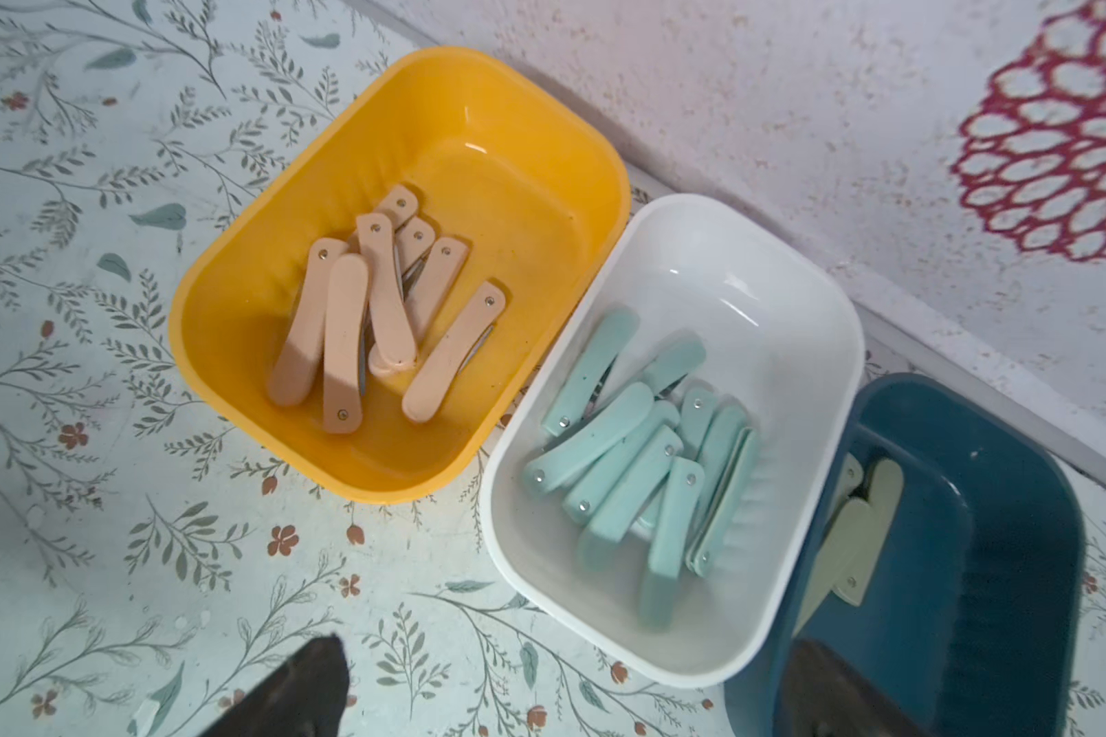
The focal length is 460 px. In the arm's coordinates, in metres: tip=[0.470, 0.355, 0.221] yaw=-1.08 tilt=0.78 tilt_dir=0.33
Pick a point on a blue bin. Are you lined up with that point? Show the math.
Blue bin: pixel (958, 637)
Spot straight below the gripper: (517, 594)
Error right in the image ≈ 0.298 m
Error up in the image ≈ -0.026 m
Image right, in the arm's axes = (cos(yaw), sin(yaw)) = (cos(-1.08), sin(-1.08)) = (0.471, -0.882)
Image up, in the arm's axes = (-sin(yaw), cos(yaw)) = (0.882, 0.471)
Move = error right · image right + error up · image up = 0.298 · (0.471, -0.882) + (-0.026) · (0.882, 0.471) = (0.117, -0.275) m
New position = tip + move = (0.470, 0.355) + (0.117, -0.275) = (0.587, 0.080) m
Length of the move = √(0.117² + (-0.275)²) = 0.299 m
Lined up (within 0.02 m)? 0.299 ≥ 0.02, so no
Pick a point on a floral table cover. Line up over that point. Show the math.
Floral table cover: pixel (133, 559)
Spot straight below the gripper: (517, 594)
Error right in the image ≈ -0.213 m
Error up in the image ≈ 0.017 m
Image right, in the arm's axes = (cos(yaw), sin(yaw)) = (cos(-1.08), sin(-1.08)) = (0.471, -0.882)
Image up, in the arm's axes = (-sin(yaw), cos(yaw)) = (0.882, 0.471)
Move = error right · image right + error up · image up = -0.213 · (0.471, -0.882) + 0.017 · (0.882, 0.471) = (-0.085, 0.196) m
New position = tip + move = (0.470, 0.355) + (-0.085, 0.196) = (0.385, 0.551) m
Length of the move = √((-0.085)² + 0.196²) = 0.214 m
Lined up to begin with (within 0.02 m)? 0.214 ≥ 0.02, so no
